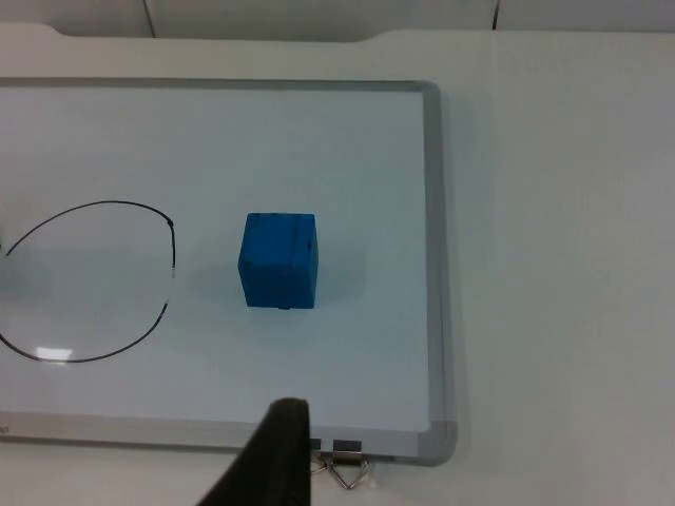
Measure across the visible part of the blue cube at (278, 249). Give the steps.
Real size ≈ 6.9 cm
Opposite edges: (278, 213), (278, 308)
Size in the image = 308 - 213 = 95 px
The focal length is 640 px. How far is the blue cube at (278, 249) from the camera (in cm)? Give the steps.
Distance from the camera = focal length × real size / size in the image = 640 × 6.9 / 95 = 46.5 cm
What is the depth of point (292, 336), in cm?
45.4
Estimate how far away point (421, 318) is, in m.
0.459
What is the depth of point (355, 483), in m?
0.390
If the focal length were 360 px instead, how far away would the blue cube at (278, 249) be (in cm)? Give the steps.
Distance from the camera = focal length × real size / size in the image = 360 × 6.9 / 95 = 26.1 cm
